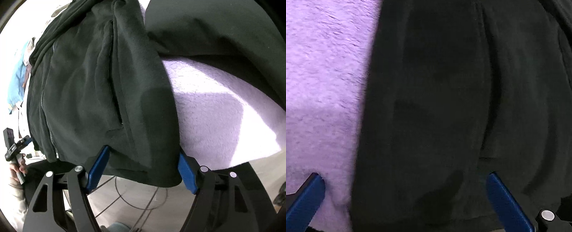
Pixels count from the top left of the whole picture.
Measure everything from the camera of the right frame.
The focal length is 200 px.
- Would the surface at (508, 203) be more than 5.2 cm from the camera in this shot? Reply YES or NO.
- YES
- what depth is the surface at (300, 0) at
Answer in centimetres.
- about 8.9 cm
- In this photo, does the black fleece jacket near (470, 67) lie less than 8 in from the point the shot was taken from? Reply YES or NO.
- YES
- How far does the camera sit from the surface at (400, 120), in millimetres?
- about 116 mm
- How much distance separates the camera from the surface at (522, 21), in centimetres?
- about 19.8 cm
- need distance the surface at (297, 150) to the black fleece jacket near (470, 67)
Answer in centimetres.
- about 12.6 cm
